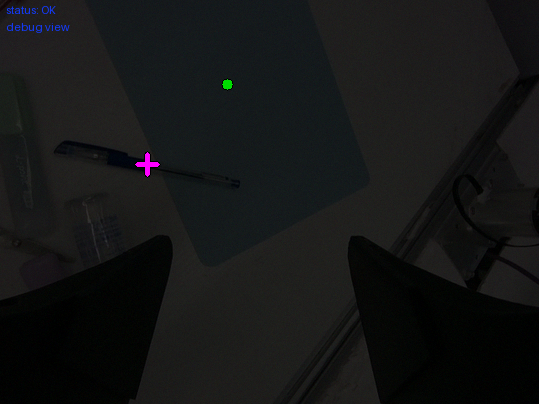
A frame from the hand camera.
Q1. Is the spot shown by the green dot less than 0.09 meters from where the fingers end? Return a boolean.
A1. false

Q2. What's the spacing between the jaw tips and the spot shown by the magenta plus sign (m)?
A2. 0.167 meters

